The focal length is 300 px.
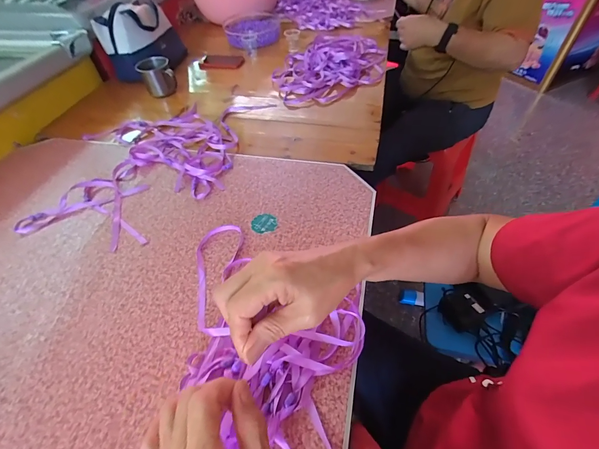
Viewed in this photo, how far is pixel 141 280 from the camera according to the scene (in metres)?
0.465

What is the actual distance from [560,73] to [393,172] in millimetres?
1389

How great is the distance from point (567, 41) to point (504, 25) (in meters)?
1.222

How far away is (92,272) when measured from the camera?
0.478 meters

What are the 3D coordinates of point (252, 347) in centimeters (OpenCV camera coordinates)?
(-3.7, 9.8, 24.3)

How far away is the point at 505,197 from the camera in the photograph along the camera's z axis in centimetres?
139.5

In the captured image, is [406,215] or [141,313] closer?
[141,313]

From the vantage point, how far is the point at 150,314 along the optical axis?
16.87 inches

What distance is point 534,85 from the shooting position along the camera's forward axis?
170.6cm

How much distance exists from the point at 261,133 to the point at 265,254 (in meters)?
0.488

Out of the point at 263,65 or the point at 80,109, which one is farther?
the point at 263,65

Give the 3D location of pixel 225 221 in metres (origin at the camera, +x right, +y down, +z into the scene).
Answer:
(-0.128, -0.005, 0.530)

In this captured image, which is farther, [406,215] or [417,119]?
[406,215]

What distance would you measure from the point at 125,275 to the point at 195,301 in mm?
130

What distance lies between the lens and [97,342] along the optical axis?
0.406m

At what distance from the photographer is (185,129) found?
2.371ft

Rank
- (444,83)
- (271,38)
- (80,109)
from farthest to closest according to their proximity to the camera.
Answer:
(271,38)
(444,83)
(80,109)

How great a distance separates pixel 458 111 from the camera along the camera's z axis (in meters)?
0.924

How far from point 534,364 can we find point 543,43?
6.491 ft

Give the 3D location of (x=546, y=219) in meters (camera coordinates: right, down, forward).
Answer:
(0.240, -0.005, 0.296)

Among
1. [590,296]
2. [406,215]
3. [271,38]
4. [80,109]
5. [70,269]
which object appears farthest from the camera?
[406,215]

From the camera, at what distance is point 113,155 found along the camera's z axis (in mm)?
684

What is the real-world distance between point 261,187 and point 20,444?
1.522 feet
